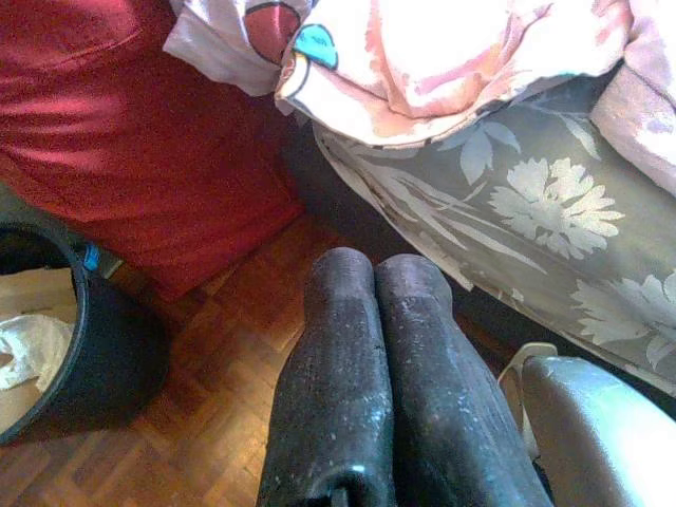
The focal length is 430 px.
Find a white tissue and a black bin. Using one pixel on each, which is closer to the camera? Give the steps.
White tissue: pixel (36, 338), depth ≈ 64.3 cm
Black bin: pixel (76, 395), depth ≈ 54.4 cm
Compare the depths: 54.4 < 64.3
Answer: black bin
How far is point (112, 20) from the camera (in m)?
0.414
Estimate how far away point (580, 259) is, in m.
0.392
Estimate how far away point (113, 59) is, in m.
0.443
